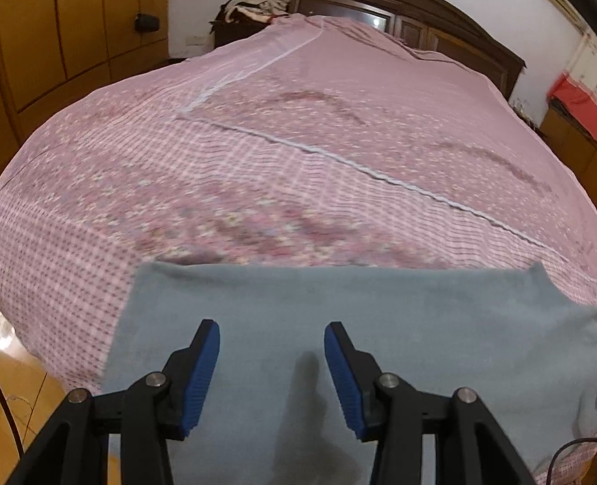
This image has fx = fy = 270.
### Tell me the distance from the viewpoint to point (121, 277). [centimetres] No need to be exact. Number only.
16

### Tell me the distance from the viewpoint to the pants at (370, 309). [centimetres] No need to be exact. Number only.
16

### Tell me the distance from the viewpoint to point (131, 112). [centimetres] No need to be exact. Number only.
26

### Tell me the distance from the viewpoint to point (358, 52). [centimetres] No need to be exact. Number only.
89

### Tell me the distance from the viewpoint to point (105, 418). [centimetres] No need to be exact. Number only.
5

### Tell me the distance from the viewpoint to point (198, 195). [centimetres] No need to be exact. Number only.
21

